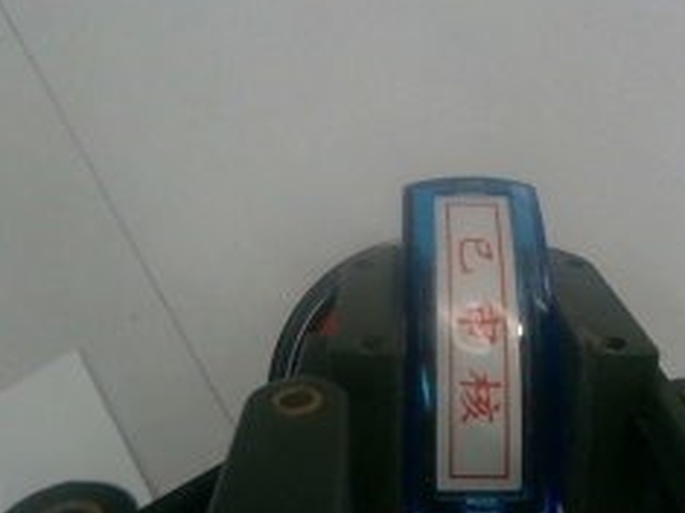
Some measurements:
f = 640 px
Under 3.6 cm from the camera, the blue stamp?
No.

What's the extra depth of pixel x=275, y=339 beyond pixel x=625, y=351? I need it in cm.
7.9 cm.

